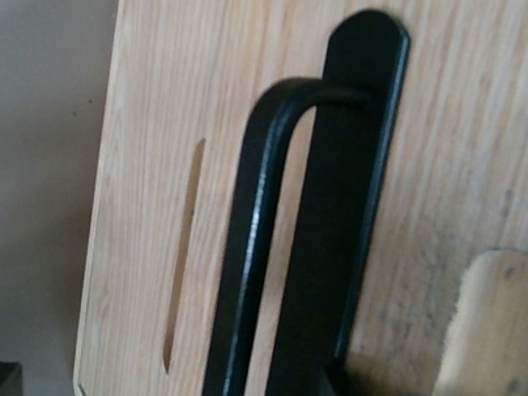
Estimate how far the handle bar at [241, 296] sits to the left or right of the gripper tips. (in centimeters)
2.1 centimeters right
